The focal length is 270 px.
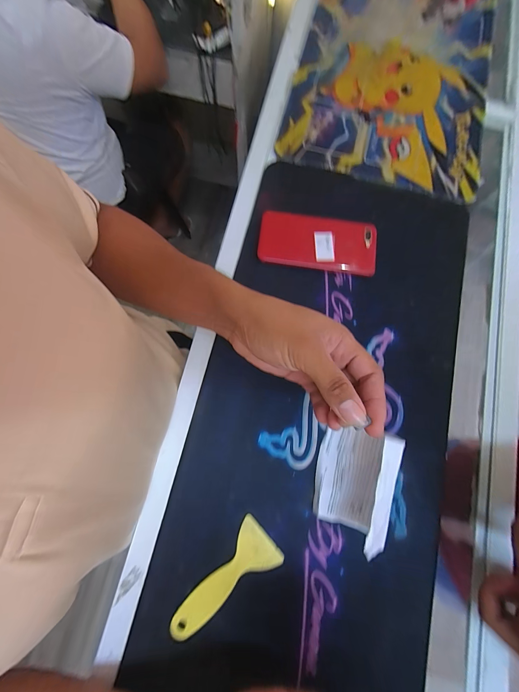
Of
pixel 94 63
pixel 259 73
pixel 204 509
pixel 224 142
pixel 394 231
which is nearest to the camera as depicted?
pixel 204 509

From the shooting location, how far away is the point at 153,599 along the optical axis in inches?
10.63

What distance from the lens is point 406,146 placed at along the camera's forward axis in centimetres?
39.8

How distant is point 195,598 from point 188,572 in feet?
0.08

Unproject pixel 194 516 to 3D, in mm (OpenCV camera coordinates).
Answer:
(-70, 184, 288)

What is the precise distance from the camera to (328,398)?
0.20m

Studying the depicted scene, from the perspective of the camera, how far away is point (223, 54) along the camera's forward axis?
2.482 ft

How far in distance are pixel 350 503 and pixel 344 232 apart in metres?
0.33

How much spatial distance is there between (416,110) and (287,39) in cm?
24.0

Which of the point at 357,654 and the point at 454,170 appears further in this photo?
the point at 454,170

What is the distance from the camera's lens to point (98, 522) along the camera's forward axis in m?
0.20

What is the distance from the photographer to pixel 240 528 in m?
0.29

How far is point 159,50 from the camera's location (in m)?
0.72

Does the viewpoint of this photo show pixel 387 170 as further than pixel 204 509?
Yes

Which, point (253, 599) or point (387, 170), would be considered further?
point (387, 170)

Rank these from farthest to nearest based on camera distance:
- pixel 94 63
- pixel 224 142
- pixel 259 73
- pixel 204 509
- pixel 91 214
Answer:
pixel 224 142
pixel 259 73
pixel 94 63
pixel 204 509
pixel 91 214

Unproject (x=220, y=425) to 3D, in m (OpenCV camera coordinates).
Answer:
(-0.045, 0.092, 0.310)

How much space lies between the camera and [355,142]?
388 millimetres

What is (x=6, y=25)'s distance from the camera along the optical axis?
0.52 m

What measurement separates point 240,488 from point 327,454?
0.340 ft

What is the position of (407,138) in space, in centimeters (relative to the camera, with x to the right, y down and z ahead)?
(21.6, -30.2, 39.6)

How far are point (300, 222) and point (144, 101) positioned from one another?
97.2cm
